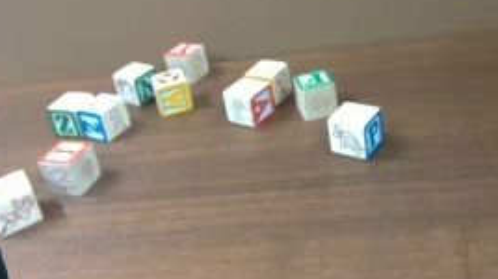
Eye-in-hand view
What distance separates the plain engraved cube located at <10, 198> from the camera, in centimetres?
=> 41.6 centimetres
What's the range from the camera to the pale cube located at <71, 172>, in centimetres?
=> 44.9 centimetres
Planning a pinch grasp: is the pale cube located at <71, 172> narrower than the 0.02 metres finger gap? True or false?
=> False
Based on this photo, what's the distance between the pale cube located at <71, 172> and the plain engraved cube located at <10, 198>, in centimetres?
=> 4.7 centimetres
